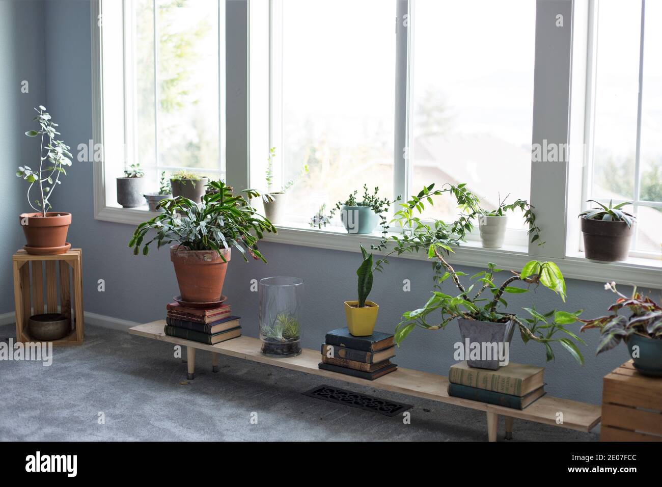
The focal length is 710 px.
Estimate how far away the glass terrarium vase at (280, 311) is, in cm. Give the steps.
Edges: (280, 276), (280, 357)
Actual span ≈ 38.5 cm
Span in the image = 357 − 276 = 81 px
Distance = focal length × actual span ÷ span in the image = 710 × 38.5 ÷ 81 = 337.5 cm
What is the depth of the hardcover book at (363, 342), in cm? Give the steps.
Edges: (324, 336), (394, 344)
Actual span ≈ 31.1 cm
Span in the image = √((394 − 324)² + (344 − 336)²) = 70 px
Distance = focal length × actual span ÷ span in the image = 710 × 31.1 ÷ 70 = 315.4 cm
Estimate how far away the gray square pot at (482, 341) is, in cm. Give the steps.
Edges: (458, 326), (514, 326)
Actual span ≈ 22.2 cm
Span in the image = 514 − 458 = 56 px
Distance = focal length × actual span ÷ span in the image = 710 × 22.2 ÷ 56 = 281.5 cm
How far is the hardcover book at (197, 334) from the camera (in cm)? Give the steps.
Edges: (164, 333), (240, 335)
Actual span ≈ 38.5 cm
Span in the image = √((240 − 164)² + (335 − 333)²) = 76 px
Distance = focal length × actual span ÷ span in the image = 710 × 38.5 ÷ 76 = 359.7 cm
